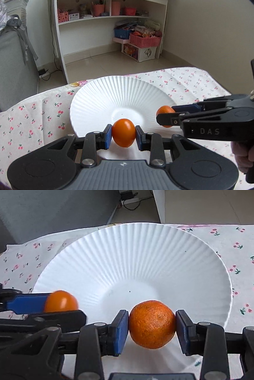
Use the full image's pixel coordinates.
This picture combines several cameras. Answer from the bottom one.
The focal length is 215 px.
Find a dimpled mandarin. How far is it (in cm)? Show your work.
Position in the image: (152, 324)
Opposite edges: (152, 299), (152, 349)
Span in pixels = 349 - 299 = 50 px
Actual span ≈ 3.3 cm
Depth = focal length × actual span / span in pixels = 215 × 3.3 / 50 = 14.2 cm
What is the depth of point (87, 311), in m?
0.229
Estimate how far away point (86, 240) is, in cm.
27.3
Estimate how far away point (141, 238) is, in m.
0.268
